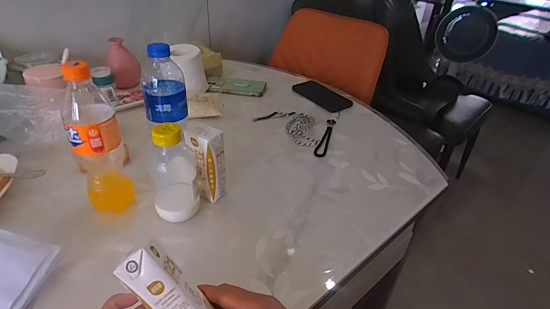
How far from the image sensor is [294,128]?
707 mm

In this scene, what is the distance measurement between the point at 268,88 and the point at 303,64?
236 millimetres

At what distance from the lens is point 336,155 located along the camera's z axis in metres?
0.65

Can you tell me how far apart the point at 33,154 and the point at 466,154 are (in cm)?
165.2

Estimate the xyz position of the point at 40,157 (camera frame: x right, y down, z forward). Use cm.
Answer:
(-38.6, 0.5, 55.2)

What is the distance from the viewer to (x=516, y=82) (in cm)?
163.6

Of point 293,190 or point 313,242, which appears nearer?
point 313,242

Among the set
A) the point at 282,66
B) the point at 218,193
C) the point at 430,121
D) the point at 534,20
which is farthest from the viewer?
the point at 534,20

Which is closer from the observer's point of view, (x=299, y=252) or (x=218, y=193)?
(x=299, y=252)

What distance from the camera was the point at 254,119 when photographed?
0.74 metres

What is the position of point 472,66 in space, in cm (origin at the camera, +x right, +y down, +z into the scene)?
(107.7, -48.0, 184.0)

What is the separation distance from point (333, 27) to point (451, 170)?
100.6cm

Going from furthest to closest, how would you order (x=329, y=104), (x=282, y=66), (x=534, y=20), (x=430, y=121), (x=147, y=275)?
1. (x=534, y=20)
2. (x=430, y=121)
3. (x=282, y=66)
4. (x=329, y=104)
5. (x=147, y=275)

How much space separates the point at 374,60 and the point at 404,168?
372mm

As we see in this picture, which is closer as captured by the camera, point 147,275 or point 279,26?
point 147,275

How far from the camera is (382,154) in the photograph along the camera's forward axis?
2.165 ft

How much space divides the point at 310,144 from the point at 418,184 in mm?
209

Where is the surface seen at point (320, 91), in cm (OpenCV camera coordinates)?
(11.5, -15.9, 84.7)

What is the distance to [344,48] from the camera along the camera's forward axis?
93.3cm

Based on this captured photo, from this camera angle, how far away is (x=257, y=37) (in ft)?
3.77

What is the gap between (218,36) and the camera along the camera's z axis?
105.8cm

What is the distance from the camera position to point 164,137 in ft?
1.39

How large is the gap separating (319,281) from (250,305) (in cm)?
12.2
